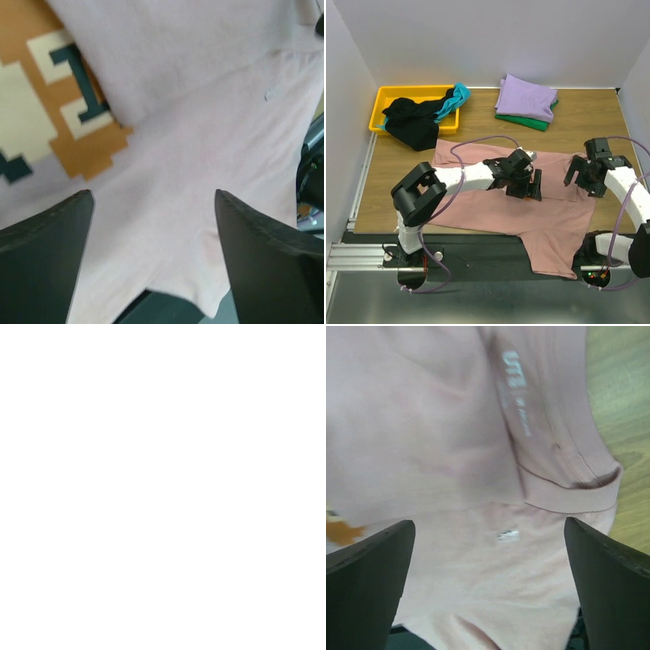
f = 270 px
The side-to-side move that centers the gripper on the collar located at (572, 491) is 0.060m to the right.
